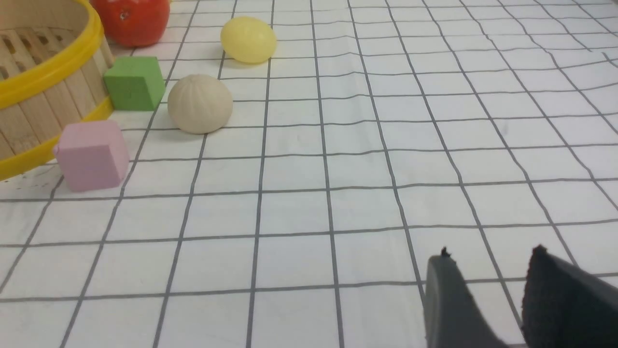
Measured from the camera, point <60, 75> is 32 centimeters away.
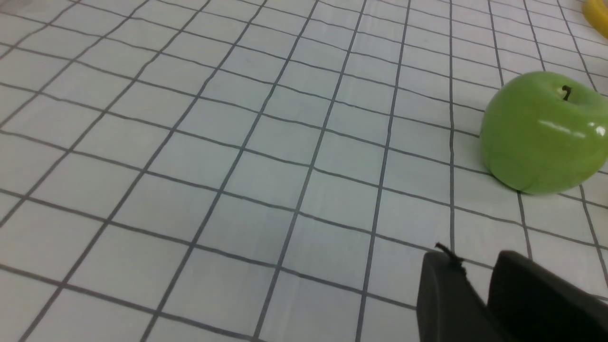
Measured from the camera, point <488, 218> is 28 centimeters away.
